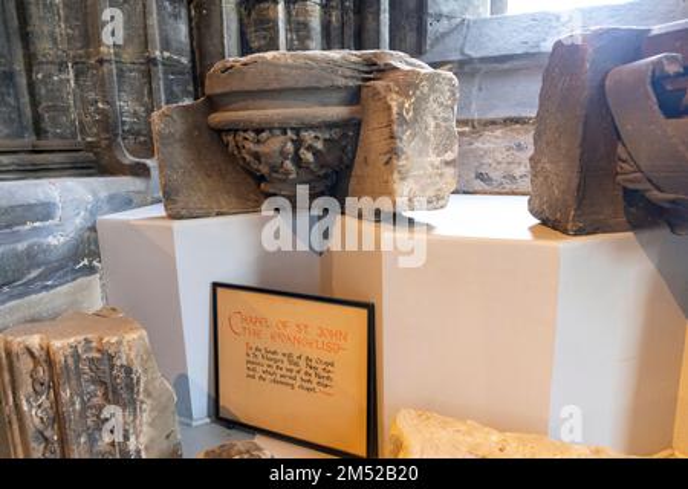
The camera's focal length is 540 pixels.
Q: Which has the lower depth value, the pale sandstone block located at (x=473, y=440) or the weathered stone fragment located at (x=309, y=133)?
A: the pale sandstone block
Q: what depth is the surface at (x=66, y=9) at
In centimeters, please.
A: roughly 133.9 cm
Q: what is distance between the framed sign located at (x=297, y=367) and the surface at (x=149, y=309)
In centimeters, please.
A: roughly 32.2 cm
Q: what is distance of the framed sign located at (x=297, y=367) to the camera
In centimeters, please.
A: roughly 97.0 cm
Q: Which of the surface at (x=149, y=309) and the surface at (x=577, y=226) is the camera farther from?
A: the surface at (x=149, y=309)
Q: Where along the depth axis is the black picture frame, counting from the camera, in centimeters?
A: roughly 90.1 cm
